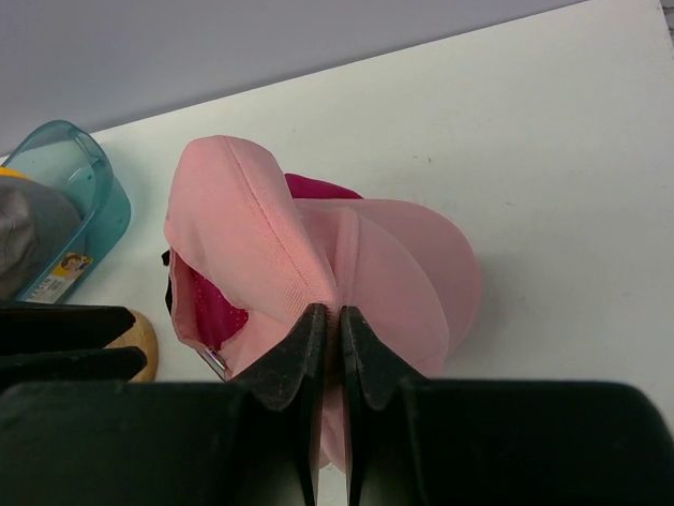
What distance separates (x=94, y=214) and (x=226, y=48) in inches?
11.19

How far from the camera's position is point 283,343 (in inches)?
4.01

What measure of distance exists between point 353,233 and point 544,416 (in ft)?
0.51

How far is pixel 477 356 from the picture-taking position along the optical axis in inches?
16.33

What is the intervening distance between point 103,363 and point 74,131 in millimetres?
568

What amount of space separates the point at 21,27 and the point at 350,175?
0.46 metres

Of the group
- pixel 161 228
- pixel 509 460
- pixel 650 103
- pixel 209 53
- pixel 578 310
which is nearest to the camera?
pixel 509 460

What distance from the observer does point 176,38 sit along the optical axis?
0.54 m

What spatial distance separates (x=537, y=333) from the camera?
15.82 inches

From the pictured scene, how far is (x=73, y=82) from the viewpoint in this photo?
62.2cm

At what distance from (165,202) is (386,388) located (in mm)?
623

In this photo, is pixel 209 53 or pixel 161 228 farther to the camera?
pixel 161 228

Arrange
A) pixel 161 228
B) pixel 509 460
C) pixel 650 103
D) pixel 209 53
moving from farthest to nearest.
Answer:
1. pixel 161 228
2. pixel 209 53
3. pixel 650 103
4. pixel 509 460

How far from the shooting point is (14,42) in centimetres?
55.1

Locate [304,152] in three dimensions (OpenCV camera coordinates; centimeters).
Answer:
(-4.3, -13.4, 56.4)

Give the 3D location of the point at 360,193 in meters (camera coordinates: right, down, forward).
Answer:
(0.029, -0.072, 0.515)

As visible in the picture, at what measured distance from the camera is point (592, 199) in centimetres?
42.0

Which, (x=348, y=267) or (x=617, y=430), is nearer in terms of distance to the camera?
(x=617, y=430)

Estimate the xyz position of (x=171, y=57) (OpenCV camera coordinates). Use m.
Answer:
(-0.227, -0.269, 0.574)

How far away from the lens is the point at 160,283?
58.6 cm

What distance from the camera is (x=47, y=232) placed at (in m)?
0.58

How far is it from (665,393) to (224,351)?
1.199 feet

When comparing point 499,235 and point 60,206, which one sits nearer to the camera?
point 499,235
